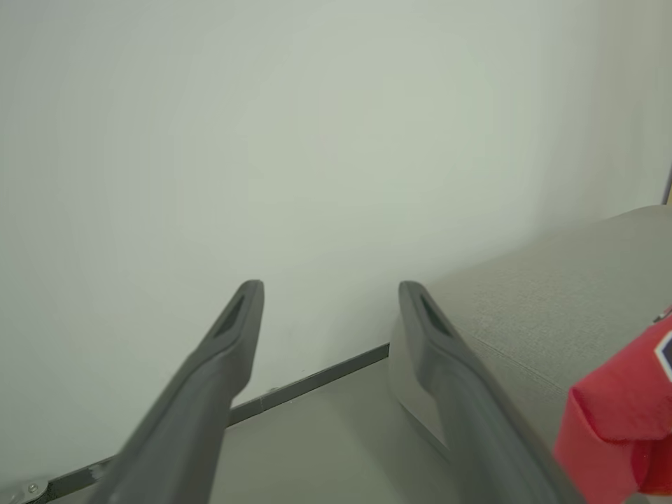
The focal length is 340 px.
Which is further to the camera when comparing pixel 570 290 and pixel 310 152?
pixel 310 152

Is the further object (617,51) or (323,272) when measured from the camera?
(617,51)

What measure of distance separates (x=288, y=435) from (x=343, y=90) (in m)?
0.773

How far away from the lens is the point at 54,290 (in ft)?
1.887

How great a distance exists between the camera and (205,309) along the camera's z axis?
0.707 m

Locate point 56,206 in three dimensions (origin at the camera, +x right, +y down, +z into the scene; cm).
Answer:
(-46.2, -7.5, 55.0)

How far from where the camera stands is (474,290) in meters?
0.604

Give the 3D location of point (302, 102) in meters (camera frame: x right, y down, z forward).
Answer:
(-0.067, -0.295, 0.678)

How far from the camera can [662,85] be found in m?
1.286

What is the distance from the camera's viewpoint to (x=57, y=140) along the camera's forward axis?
1.729ft

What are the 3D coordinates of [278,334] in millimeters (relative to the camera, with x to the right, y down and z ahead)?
(-138, 199, 806)

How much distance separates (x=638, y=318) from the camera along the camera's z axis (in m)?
0.460

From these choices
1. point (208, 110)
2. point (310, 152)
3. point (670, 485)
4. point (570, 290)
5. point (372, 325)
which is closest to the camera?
point (670, 485)

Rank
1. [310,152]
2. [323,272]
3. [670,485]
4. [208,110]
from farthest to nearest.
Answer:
[323,272] > [310,152] > [208,110] > [670,485]

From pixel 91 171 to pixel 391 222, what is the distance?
2.066 ft

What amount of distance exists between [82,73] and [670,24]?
1883 millimetres

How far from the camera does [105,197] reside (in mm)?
578

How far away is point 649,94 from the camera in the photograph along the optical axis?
125.7 centimetres

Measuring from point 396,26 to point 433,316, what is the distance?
0.806 metres

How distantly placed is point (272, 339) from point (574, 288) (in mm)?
621

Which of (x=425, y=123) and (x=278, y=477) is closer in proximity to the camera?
(x=278, y=477)

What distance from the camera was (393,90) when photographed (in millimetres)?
758

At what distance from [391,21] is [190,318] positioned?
2.447 feet
